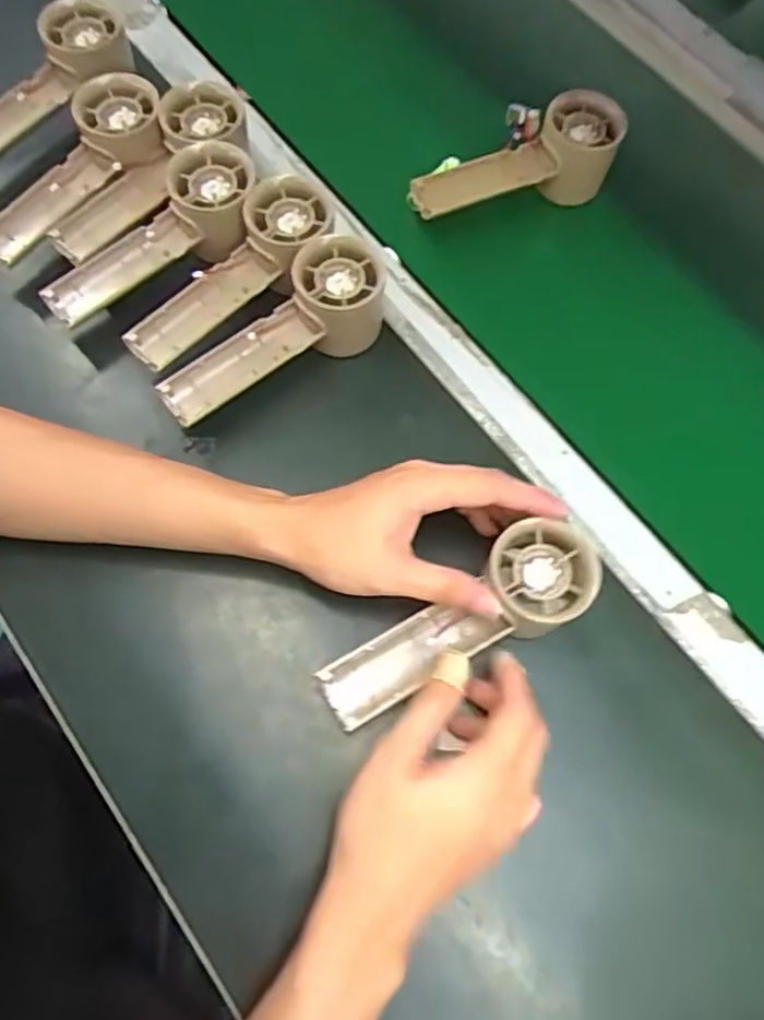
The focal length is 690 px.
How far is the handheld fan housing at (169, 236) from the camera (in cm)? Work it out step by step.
Edge pixels: (243, 152), (68, 327)
True size ≈ 16.3 cm
Size in pixels = √((243 - 68)² + (327 - 152)²) = 247 px
Depth = focal length × true size / size in pixels = 690 × 16.3 / 247 = 45.5 cm
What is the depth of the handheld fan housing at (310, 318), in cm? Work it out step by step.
Edge pixels: (186, 428), (373, 254)
True size ≈ 16.2 cm
Size in pixels = √((373 - 186)² + (428 - 254)²) = 255 px
Depth = focal length × true size / size in pixels = 690 × 16.2 / 255 = 43.8 cm
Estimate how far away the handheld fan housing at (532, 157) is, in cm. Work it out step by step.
Edge pixels: (412, 179), (614, 160)
True size ≈ 14.8 cm
Size in pixels = √((614 - 412)² + (179 - 160)²) = 203 px
Depth = focal length × true size / size in pixels = 690 × 14.8 / 203 = 50.3 cm
